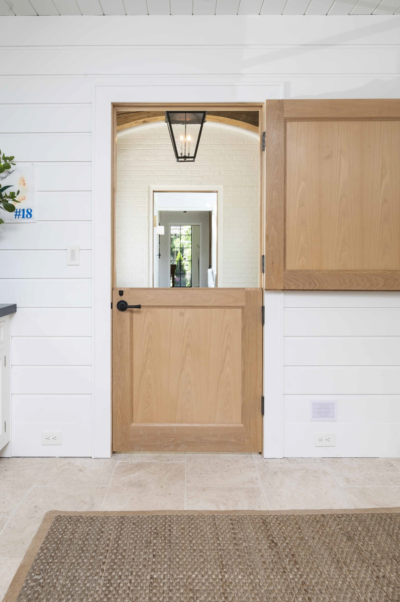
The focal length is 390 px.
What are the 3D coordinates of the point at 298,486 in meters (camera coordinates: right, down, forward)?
(0.53, 0.99, 2.07)

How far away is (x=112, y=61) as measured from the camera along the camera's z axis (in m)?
2.29

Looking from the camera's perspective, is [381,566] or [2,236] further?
[2,236]

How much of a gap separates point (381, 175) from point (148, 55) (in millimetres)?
1553

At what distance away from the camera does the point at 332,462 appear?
7.67 feet

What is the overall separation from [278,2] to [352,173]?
1034mm

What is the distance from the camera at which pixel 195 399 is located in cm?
243

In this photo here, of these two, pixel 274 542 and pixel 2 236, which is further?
pixel 2 236

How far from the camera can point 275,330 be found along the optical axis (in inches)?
93.3

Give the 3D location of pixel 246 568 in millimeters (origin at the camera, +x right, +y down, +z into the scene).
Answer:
(178, 1016, 1468)

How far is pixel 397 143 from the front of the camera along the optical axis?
2.27 m

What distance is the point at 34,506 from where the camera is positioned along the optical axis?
188 cm

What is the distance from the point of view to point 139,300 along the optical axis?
2391mm

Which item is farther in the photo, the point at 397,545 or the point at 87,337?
the point at 87,337

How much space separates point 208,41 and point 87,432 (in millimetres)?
2471

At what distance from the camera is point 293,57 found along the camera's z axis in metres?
2.30

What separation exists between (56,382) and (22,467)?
0.51 m

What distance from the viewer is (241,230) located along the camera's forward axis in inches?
94.0

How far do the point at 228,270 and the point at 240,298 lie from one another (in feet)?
0.63

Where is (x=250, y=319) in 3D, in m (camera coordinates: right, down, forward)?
(0.32, 0.11, 2.40)

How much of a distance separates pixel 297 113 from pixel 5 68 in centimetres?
174
